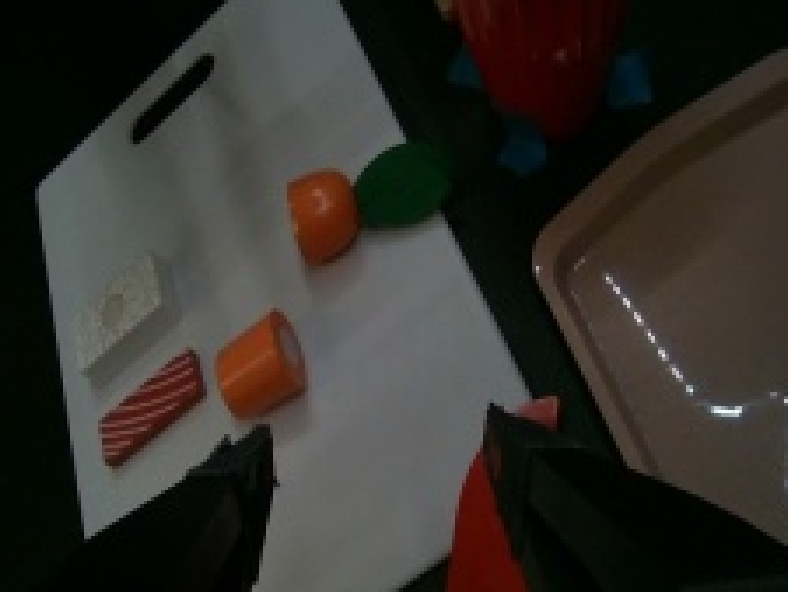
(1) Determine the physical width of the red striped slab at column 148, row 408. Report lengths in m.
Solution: 0.031 m
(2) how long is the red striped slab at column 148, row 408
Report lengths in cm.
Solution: 7.6 cm
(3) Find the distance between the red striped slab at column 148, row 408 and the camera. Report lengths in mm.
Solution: 356 mm
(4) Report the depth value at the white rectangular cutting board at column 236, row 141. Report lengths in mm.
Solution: 407 mm
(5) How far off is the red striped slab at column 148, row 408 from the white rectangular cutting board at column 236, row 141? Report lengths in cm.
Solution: 16.1 cm
